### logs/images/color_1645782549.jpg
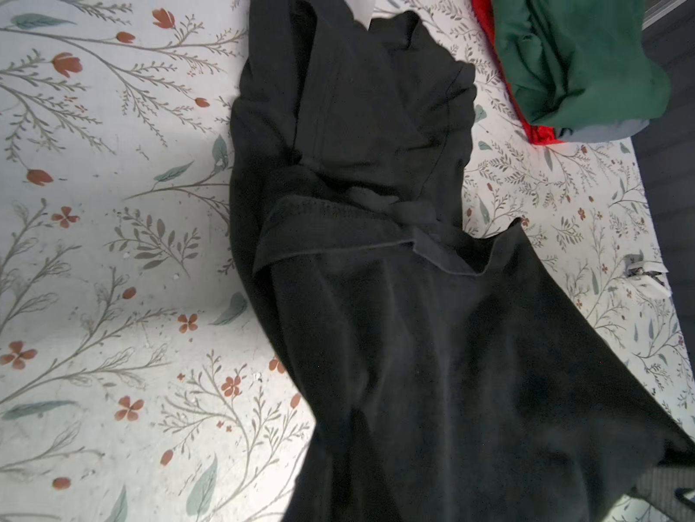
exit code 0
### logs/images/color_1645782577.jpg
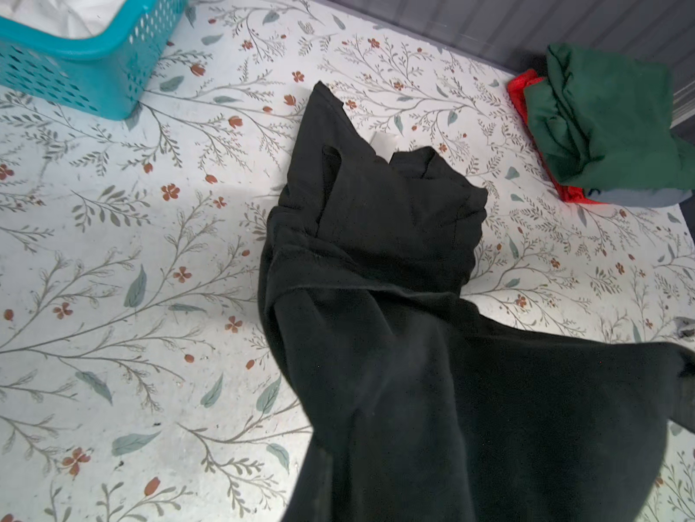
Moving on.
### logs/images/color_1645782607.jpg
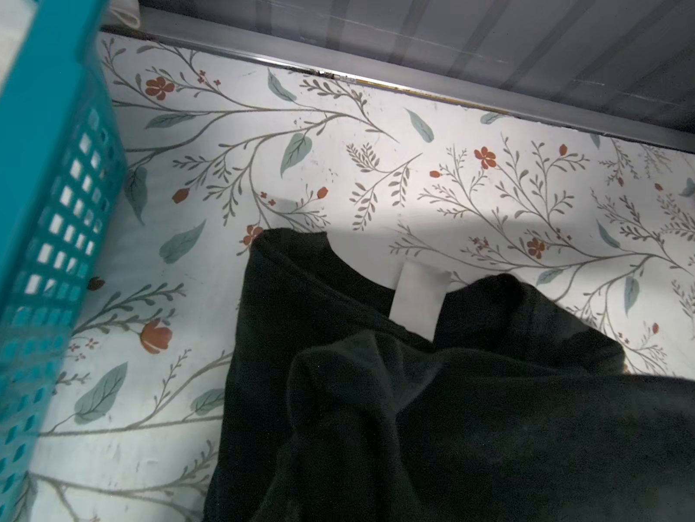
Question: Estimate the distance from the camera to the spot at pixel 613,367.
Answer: Approximately 19.9 centimeters

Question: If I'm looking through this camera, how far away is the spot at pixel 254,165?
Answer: Approximately 18.9 centimeters

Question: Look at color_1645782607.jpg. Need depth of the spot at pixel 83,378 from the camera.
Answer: Approximately 14.5 centimeters

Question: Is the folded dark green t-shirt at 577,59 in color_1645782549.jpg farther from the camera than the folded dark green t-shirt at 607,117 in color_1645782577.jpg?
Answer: No

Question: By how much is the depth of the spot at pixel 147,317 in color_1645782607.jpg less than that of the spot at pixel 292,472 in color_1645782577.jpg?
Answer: 8.1 centimeters

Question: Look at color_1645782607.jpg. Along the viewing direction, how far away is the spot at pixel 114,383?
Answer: Approximately 14.8 centimeters

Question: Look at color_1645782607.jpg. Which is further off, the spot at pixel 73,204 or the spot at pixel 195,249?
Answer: The spot at pixel 195,249

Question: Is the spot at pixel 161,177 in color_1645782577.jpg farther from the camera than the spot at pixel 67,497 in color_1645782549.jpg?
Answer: Yes

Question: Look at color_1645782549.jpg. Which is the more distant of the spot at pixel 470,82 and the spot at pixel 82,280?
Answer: The spot at pixel 470,82

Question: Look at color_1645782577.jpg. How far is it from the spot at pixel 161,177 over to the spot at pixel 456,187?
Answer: Approximately 32.9 centimeters

